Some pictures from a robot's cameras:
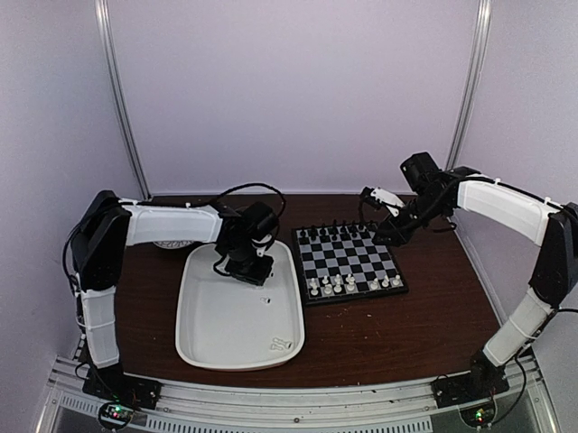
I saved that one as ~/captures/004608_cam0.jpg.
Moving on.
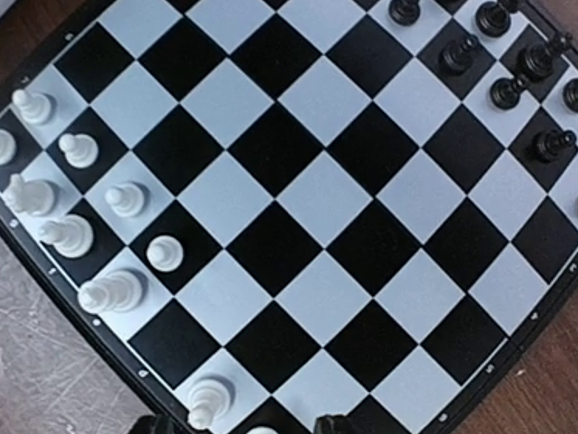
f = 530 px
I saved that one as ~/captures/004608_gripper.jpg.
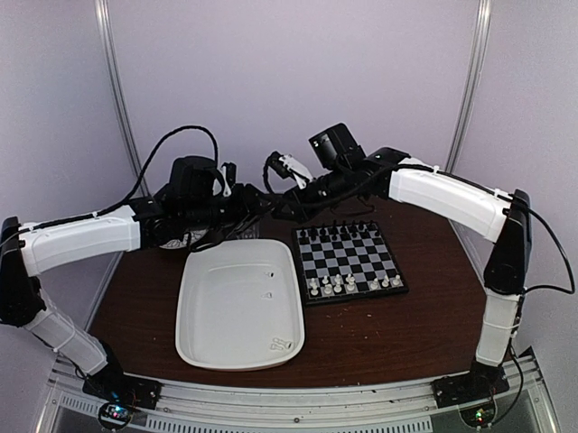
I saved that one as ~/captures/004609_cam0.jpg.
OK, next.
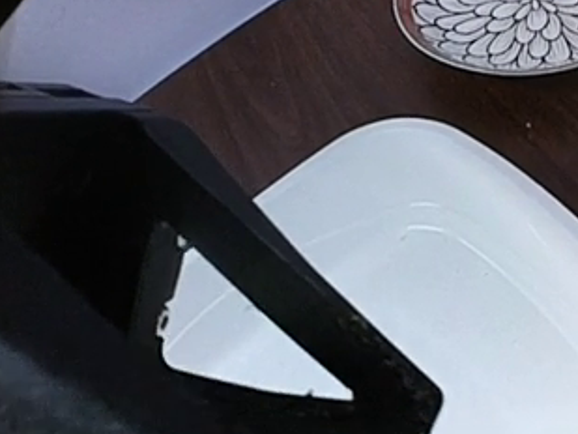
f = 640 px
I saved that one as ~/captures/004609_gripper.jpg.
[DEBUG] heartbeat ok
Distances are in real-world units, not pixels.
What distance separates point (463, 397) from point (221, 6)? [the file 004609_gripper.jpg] about 17.3 in
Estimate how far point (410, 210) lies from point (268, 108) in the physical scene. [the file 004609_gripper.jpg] about 7.0 in
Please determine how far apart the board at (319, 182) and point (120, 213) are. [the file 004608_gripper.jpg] about 3.6 in
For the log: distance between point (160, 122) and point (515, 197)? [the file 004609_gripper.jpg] about 8.9 in
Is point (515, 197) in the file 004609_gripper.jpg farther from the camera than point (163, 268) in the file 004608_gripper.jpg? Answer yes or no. yes
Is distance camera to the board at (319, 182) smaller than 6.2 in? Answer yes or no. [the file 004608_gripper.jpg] no
